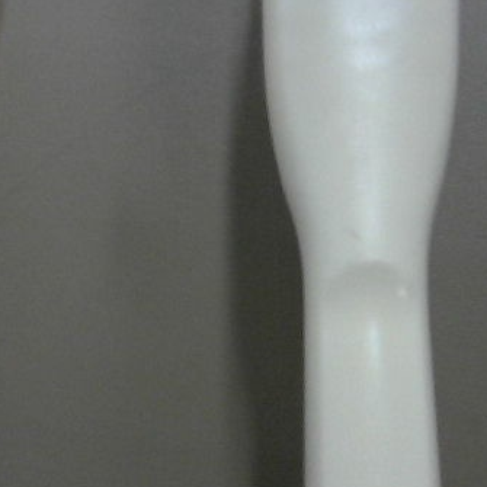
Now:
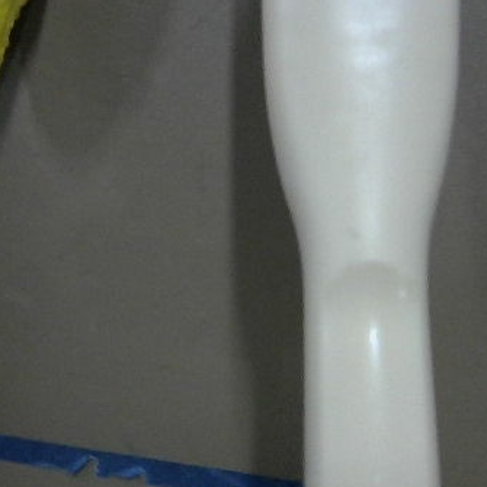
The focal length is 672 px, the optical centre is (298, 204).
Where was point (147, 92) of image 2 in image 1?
out of view
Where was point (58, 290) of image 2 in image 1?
out of view
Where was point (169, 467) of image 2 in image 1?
out of view
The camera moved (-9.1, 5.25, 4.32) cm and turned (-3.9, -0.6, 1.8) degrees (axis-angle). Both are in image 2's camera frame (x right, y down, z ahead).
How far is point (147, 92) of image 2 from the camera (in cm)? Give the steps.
In image 1: out of view, so can't triangulate
Depth by eye ≈ 23.9 cm
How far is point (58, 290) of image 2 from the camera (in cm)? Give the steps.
In image 1: out of view, so can't triangulate
Depth by eye ≈ 25.0 cm
